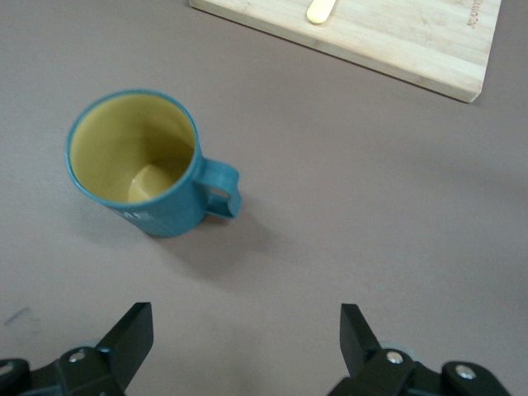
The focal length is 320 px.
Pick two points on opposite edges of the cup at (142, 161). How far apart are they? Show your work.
True size ≈ 11.6 cm
Edges: (94, 103), (195, 225)
Size in pixels = √((195 - 94)² + (225 - 103)²) = 158 px
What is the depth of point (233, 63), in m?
0.341
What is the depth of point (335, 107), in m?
0.328
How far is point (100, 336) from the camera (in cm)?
25.0
